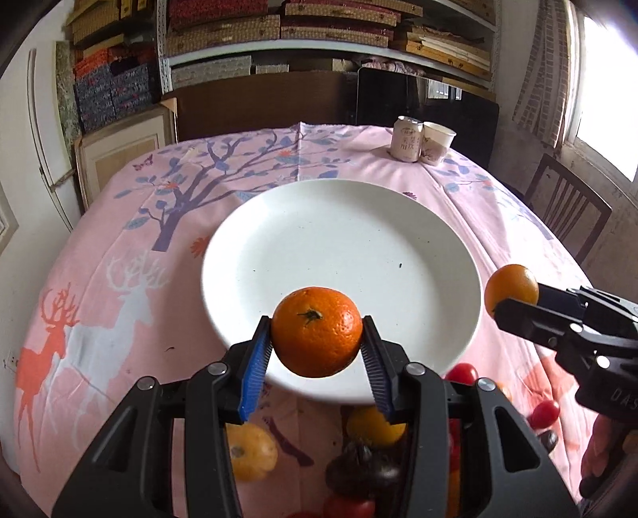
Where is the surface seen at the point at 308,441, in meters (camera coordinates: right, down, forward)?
(-0.005, 0.122, 0.135)

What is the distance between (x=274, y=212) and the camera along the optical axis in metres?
0.273

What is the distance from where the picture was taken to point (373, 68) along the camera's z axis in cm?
85.2

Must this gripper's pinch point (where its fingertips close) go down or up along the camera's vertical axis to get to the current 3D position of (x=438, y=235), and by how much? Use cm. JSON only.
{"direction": "up", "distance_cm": 6.6}

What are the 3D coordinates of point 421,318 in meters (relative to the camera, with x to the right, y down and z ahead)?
(0.094, 0.050, 0.199)

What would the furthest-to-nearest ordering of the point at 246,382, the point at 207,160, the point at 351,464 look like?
1. the point at 207,160
2. the point at 351,464
3. the point at 246,382

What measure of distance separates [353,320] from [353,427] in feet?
0.253

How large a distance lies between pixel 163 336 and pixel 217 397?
15.8cm

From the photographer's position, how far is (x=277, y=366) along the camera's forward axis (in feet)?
0.498

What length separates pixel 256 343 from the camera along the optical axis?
96 mm

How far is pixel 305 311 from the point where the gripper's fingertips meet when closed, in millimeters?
30

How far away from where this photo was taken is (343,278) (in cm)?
23.0

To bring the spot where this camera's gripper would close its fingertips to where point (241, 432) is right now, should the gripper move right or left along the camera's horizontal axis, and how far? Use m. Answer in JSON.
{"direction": "left", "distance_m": 0.043}

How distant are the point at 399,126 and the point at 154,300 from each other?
505mm

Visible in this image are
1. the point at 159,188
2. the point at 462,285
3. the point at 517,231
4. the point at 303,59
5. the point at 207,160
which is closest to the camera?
the point at 462,285

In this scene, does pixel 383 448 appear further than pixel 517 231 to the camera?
No

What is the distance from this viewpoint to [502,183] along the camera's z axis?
1.167 m

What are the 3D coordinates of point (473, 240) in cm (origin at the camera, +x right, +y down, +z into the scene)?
(21.8, -3.1, 28.8)

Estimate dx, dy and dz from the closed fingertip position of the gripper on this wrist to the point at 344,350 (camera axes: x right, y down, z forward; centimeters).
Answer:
(1.2, 0.2, -3.2)

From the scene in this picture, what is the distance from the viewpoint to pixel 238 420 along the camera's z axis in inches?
2.40

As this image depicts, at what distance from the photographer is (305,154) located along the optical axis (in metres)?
0.452

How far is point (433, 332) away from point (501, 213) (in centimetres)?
30.4

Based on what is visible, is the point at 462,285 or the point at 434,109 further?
the point at 434,109

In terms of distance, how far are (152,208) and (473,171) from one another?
0.637 m

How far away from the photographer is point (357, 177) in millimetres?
393

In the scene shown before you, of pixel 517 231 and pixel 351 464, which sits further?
pixel 517 231

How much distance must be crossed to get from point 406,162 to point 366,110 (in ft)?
2.430
